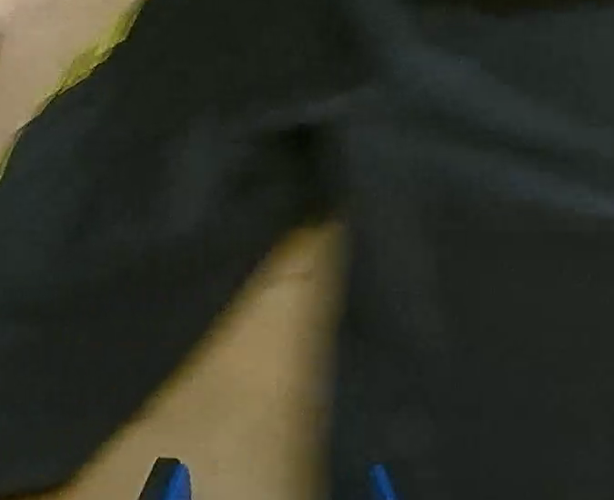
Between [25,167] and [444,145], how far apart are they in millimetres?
244

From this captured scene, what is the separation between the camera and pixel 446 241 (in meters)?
0.194

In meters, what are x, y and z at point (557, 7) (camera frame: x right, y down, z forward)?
(0.116, -0.116, 0.225)

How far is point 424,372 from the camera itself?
0.583 ft

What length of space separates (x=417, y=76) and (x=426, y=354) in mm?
123

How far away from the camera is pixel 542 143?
197 mm

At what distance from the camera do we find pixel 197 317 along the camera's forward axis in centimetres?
22.4

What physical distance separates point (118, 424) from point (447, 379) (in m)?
0.136

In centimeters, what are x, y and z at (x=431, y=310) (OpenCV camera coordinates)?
(4.2, 2.0, 18.6)

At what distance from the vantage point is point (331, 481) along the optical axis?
175 millimetres

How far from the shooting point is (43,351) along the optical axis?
0.801 ft

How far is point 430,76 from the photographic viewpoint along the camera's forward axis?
0.756 ft

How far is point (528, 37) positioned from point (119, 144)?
0.210 metres

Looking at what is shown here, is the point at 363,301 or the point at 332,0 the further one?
the point at 332,0

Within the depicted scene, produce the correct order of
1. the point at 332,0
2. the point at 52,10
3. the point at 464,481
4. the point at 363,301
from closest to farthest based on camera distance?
the point at 464,481 → the point at 363,301 → the point at 332,0 → the point at 52,10

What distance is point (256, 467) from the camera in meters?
0.189

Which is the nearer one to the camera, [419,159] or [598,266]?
[598,266]
